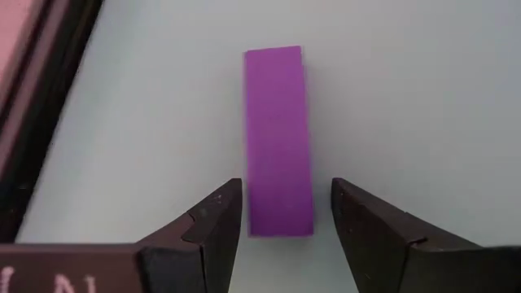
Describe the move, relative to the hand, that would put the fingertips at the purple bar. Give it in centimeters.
0.4 centimeters to the left, 2.5 centimeters up and 0.3 centimeters back, gripper frame.
